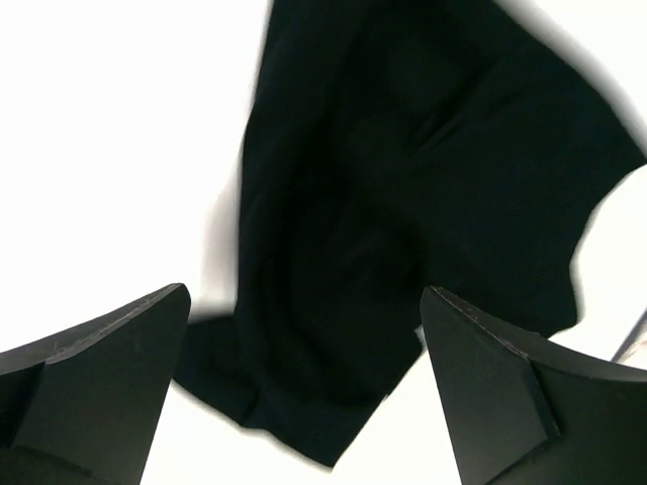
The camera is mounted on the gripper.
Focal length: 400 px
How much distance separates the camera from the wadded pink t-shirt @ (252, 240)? I can't answer that: there isn't a wadded pink t-shirt in the photo.
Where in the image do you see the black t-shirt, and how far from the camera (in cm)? (404, 202), 25.2 cm
